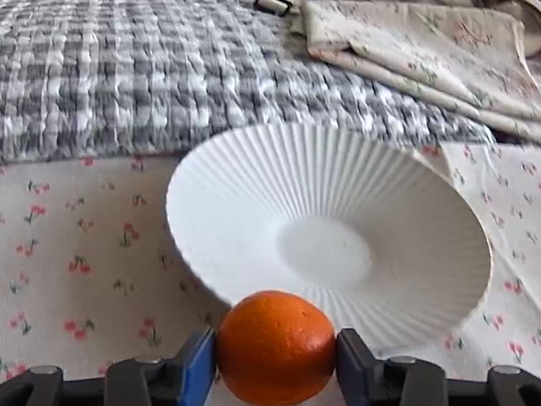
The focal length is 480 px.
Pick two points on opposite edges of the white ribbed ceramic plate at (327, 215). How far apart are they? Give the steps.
True span ≈ 21.0 cm
Opposite edges: (171, 180), (488, 280)
Span in the image = √((488 − 171)² + (280 − 180)²) = 332 px
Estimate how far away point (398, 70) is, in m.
0.460
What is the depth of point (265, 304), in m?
0.148
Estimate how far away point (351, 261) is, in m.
0.324
